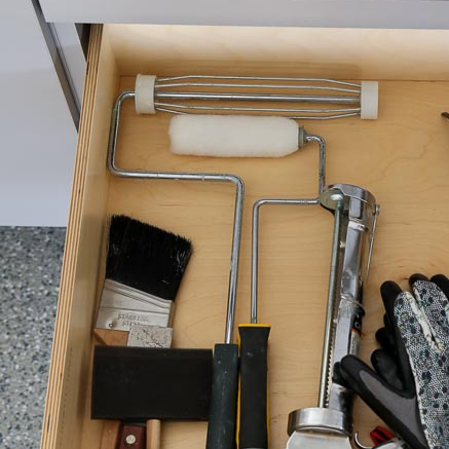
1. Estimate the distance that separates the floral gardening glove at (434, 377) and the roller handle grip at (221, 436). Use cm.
18.4
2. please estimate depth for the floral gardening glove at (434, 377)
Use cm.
149.7
